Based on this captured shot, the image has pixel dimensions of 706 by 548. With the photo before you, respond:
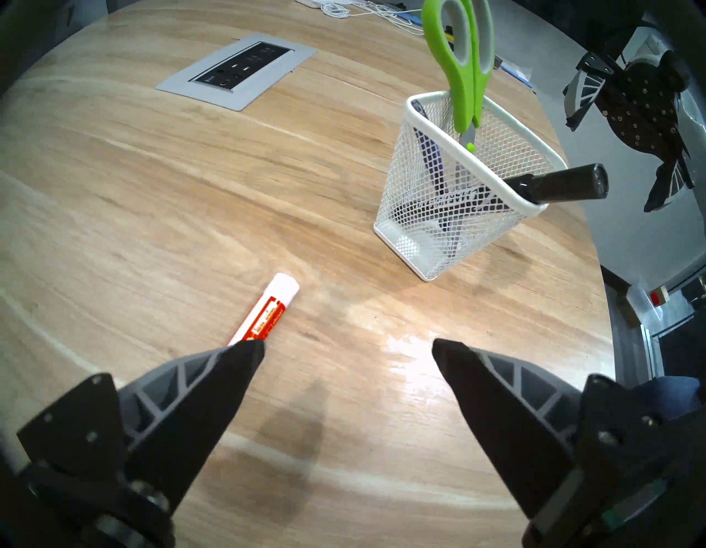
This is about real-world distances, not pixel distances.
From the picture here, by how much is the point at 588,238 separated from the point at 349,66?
449 mm

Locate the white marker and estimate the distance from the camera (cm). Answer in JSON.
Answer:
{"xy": [267, 314], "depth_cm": 15.7}

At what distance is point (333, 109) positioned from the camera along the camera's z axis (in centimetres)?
31.6

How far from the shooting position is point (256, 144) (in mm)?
251

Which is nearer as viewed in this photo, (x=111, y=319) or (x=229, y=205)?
(x=111, y=319)

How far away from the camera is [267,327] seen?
15.6 centimetres

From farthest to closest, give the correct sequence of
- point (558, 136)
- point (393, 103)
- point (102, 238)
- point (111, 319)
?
1. point (558, 136)
2. point (393, 103)
3. point (102, 238)
4. point (111, 319)

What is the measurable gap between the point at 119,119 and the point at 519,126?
0.368 meters

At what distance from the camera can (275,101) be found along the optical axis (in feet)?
0.974

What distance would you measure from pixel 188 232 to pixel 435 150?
176 mm

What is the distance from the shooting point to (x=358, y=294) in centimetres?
20.0

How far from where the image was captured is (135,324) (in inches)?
5.85

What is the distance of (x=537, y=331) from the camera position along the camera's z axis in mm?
229

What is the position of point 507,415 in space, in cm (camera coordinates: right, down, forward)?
(4.4, 4.0, 6.9)

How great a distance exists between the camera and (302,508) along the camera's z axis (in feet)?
0.416

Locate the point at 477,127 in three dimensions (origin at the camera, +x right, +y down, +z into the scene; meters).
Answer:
(0.094, -0.108, 0.187)

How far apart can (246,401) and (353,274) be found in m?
0.112

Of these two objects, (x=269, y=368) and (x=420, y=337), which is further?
(x=420, y=337)
